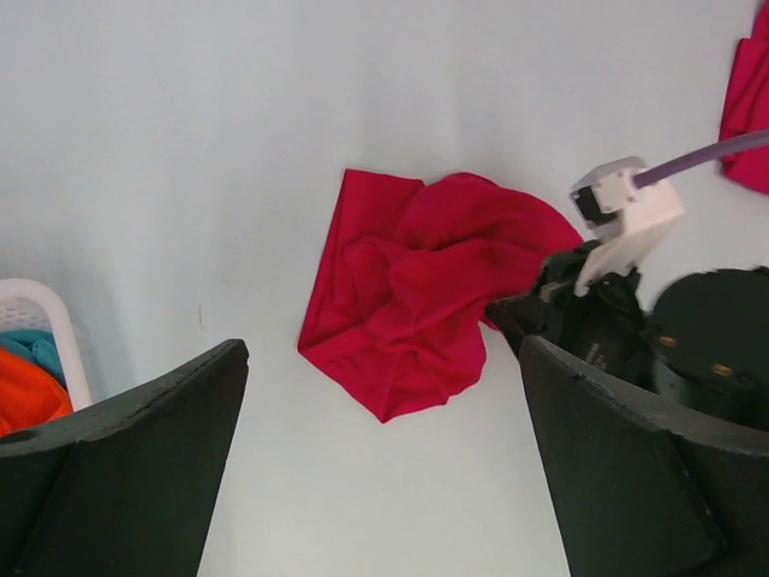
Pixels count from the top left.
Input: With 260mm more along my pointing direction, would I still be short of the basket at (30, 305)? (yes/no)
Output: No.
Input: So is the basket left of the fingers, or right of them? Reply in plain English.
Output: With the gripper as reference, the basket sits to the left.
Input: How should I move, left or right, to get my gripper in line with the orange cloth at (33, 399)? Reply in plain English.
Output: The side of the gripper that the orange cloth is on is the left.
